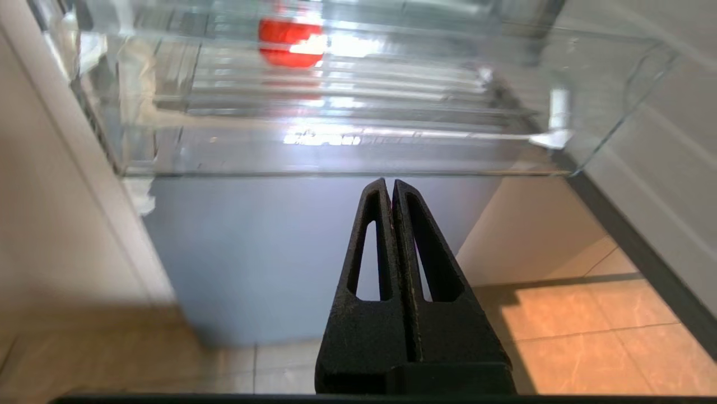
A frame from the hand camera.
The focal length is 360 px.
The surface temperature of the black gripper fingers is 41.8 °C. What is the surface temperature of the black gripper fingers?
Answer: The surface temperature of the black gripper fingers is 41.8 °C.
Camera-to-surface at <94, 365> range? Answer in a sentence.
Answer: From the viewpoint of this photo, the surface at <94, 365> is 37.4 in away.
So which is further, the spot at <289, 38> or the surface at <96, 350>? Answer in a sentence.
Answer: Between the surface at <96, 350> and the spot at <289, 38>, the one that lies farther from the camera is the surface at <96, 350>.
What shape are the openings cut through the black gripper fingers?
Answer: Long and narrow, tapering toward the tips
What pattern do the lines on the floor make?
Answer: A grid of tiles
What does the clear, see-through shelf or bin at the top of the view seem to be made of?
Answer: Clear plastic or glass
